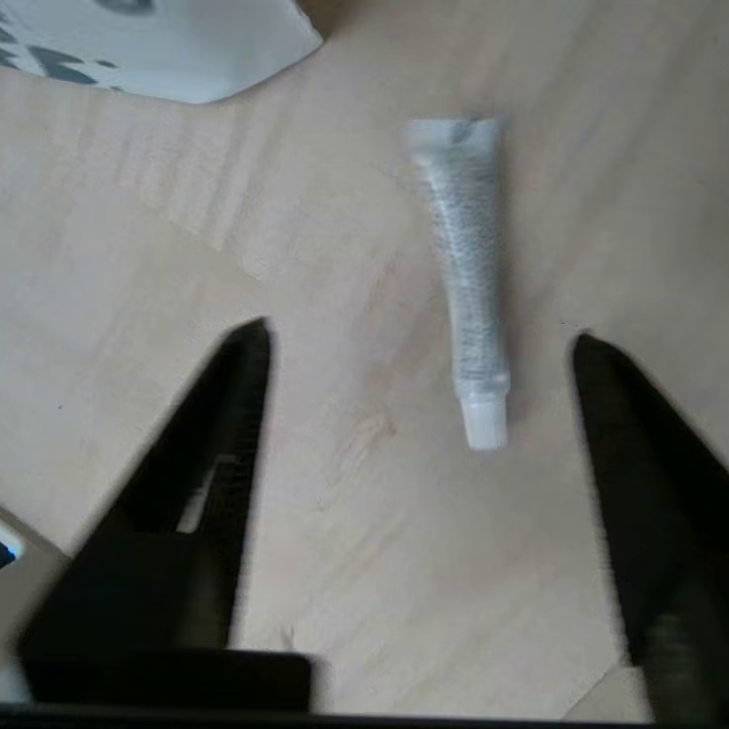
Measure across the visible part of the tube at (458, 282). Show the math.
Real size ≈ 7.0 cm
Edges: (454, 118), (463, 423)
Size in pixels = √((463 - 454)² + (423 - 118)²) = 305 px
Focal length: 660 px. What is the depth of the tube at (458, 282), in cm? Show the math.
Depth = focal length · real size / size in pixels = 660 · 7.0 / 305 = 15.1 cm
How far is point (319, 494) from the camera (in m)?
0.175
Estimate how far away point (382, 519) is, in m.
0.172
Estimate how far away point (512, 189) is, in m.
0.145
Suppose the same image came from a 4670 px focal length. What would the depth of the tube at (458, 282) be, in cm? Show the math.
Depth = focal length · real size / size in pixels = 4670 · 7.0 / 305 = 107.2 cm
